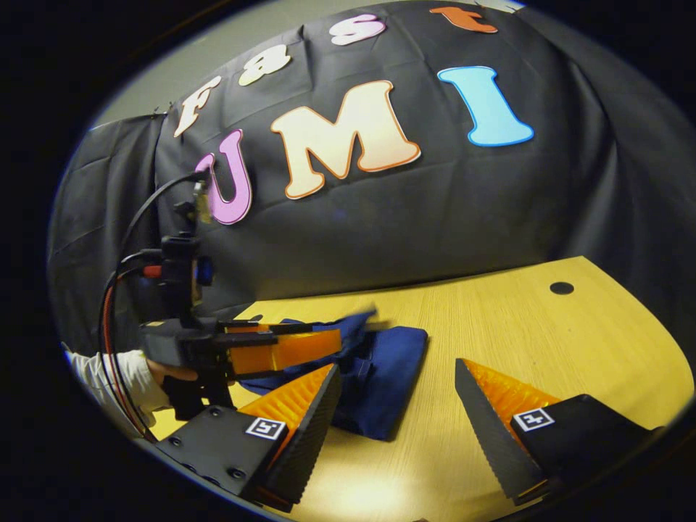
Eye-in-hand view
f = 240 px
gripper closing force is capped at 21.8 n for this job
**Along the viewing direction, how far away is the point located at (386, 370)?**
The point located at (386, 370) sits about 303 mm away.

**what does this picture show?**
it's a fisheye view of two grippers with orange fingers working around a dark blue cloth on a wooden table, with big letters on a black curtain behind.

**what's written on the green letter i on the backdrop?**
the i is blue, not green, and nothing's written on it

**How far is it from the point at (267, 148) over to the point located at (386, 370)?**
677 mm

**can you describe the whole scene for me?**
a wooden table sits in front of a black cloth backdrop with colourful cut-out letters spelling "fast umi". a dark blue piece of fabric lies on the table, and a second gripper with orange fingers, held by someone on the left, is reaching over it. the camera's own black and orange gripper fingers show at the bottom.

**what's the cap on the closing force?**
21.8 n

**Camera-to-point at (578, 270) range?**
Estimated at 327 mm.

